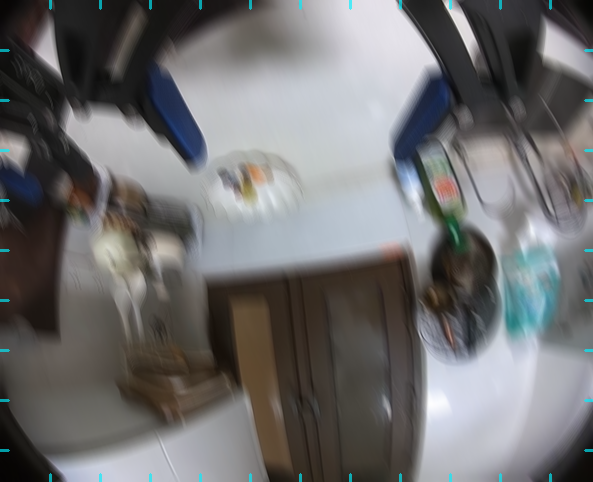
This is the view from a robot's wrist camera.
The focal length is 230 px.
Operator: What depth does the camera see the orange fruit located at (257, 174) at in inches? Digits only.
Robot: 22.4
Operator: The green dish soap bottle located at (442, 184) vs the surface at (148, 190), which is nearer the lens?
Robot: green dish soap bottle located at (442, 184)
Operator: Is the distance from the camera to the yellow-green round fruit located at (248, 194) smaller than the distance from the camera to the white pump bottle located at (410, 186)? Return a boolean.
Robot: false
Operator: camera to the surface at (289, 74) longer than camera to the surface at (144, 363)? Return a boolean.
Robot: false
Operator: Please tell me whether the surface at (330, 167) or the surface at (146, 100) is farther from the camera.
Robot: surface at (330, 167)
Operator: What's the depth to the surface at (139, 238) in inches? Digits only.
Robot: 25.0
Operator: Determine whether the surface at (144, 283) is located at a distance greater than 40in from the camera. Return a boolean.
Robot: false
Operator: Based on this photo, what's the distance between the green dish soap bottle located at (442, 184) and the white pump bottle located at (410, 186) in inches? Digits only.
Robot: 3.6
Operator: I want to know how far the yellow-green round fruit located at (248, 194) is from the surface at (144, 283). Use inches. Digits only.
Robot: 18.9
